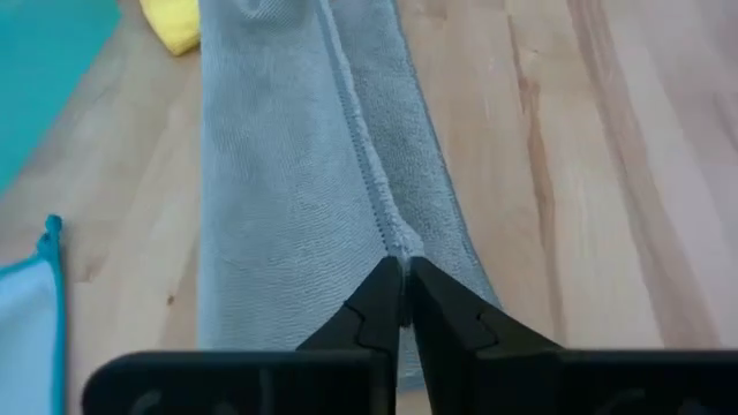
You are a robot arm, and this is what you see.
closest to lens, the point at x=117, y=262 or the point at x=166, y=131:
The point at x=117, y=262.
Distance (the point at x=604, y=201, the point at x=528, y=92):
3 inches.
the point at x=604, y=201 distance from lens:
8 inches.
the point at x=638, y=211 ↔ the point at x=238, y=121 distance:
9 inches.
